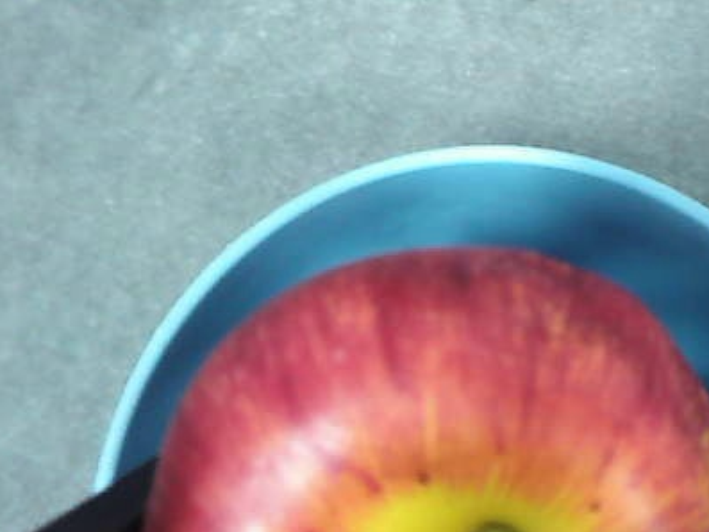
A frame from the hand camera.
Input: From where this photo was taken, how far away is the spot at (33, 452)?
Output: about 195 mm
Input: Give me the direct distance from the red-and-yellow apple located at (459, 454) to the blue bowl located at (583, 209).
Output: about 75 mm
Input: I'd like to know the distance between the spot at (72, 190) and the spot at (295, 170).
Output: about 55 mm
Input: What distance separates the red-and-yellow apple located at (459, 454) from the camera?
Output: about 73 mm
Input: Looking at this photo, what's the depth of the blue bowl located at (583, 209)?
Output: about 136 mm
